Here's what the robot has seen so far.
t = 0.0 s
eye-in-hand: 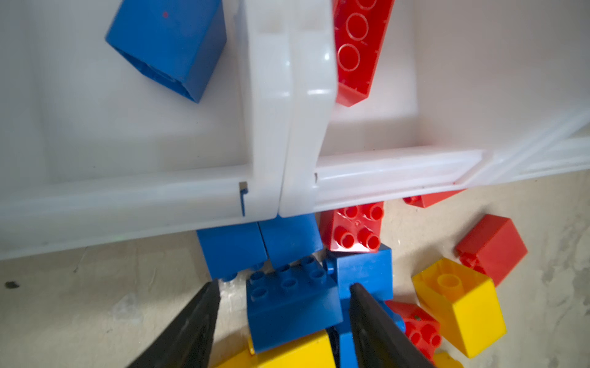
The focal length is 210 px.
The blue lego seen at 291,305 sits 10.3cm from the camera.
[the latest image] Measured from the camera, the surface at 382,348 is 6.5cm away.
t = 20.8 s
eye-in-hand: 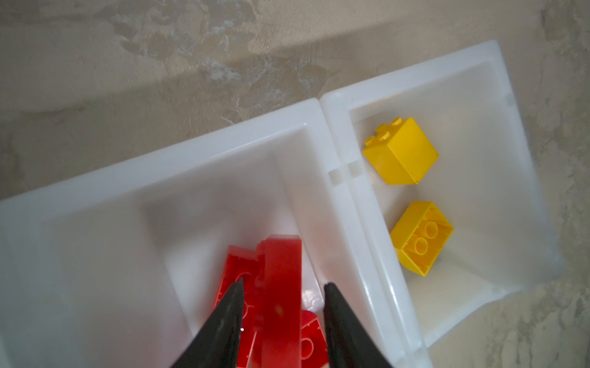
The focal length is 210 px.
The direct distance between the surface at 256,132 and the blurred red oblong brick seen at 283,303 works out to 7.7cm.
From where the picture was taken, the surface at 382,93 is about 9.7cm away.
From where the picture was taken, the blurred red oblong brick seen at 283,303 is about 10.0cm away.
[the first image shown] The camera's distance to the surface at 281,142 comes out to 6.7cm.
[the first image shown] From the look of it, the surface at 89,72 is 10.5cm from the camera.
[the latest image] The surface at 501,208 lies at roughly 14.8cm from the camera.
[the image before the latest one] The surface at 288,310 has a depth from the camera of 10.3cm.
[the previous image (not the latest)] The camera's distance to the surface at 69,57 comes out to 10.3cm.
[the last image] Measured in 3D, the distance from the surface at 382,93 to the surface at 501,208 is 13.3cm.
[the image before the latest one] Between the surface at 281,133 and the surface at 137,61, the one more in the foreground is the surface at 281,133.
